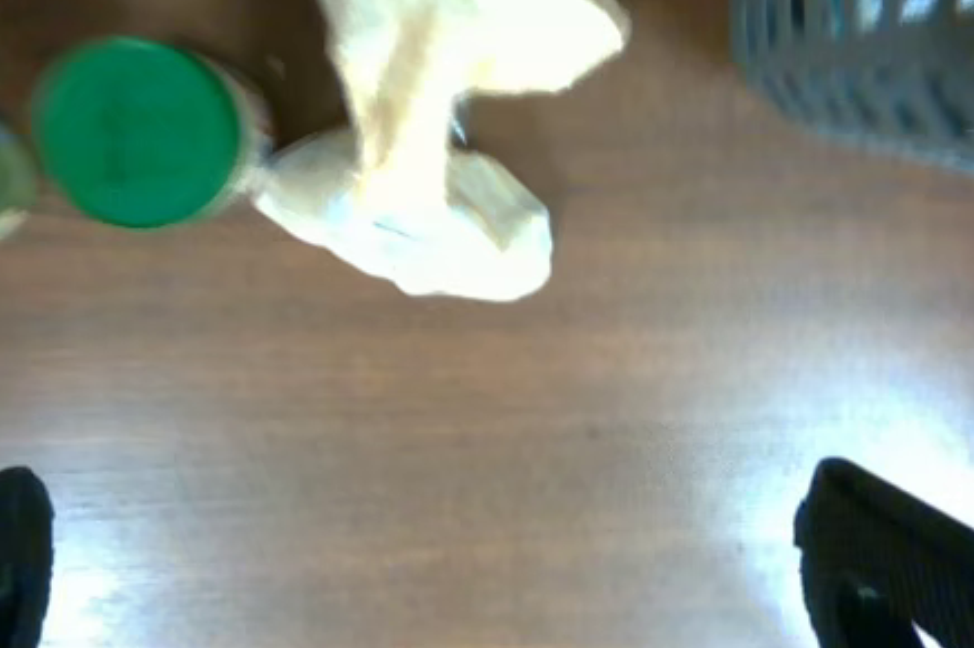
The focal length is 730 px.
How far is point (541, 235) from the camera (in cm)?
32.7
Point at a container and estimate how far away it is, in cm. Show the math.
Pixel: (150, 117)
Edges: (153, 43), (153, 226)
Apparent size = 226 - 43 = 183 px
True size ≈ 6.3 cm
Depth = focal length × true size / apparent size = 730 × 6.3 / 183 = 25.1 cm
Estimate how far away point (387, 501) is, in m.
0.365
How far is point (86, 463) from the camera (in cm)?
35.5
